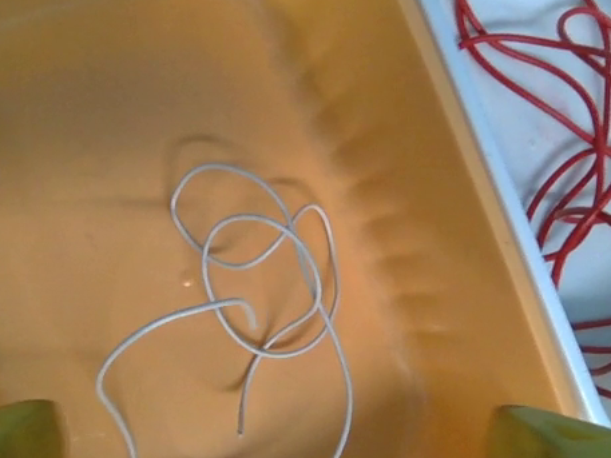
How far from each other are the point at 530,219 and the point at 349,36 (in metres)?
0.117

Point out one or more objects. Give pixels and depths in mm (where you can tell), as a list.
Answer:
- orange tub (39, 123): 168 mm
- whitish cable (237, 266)
- white tub (526, 131): 243 mm
- red cables (607, 187)

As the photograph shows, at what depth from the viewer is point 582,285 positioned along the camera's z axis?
245 millimetres

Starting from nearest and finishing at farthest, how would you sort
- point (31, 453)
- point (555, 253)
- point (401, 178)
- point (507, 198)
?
point (31, 453) < point (507, 198) < point (401, 178) < point (555, 253)

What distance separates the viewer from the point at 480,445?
18.0 cm

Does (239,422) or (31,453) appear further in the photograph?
(239,422)

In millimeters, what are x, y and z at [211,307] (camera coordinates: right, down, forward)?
(-33, 28, 183)

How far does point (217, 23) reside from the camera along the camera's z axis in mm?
193

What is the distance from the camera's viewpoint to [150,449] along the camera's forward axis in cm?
17.0

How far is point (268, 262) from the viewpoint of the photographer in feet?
0.631

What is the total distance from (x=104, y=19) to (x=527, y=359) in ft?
0.585

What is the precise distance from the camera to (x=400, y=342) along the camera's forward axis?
203 mm

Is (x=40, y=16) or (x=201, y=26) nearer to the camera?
(x=40, y=16)

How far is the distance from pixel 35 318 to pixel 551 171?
8.79 inches

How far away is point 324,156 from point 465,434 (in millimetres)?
113

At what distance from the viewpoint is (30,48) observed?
0.168m

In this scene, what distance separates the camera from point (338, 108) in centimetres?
19.3

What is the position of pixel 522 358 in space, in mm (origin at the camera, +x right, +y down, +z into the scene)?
(66, 40, 162)
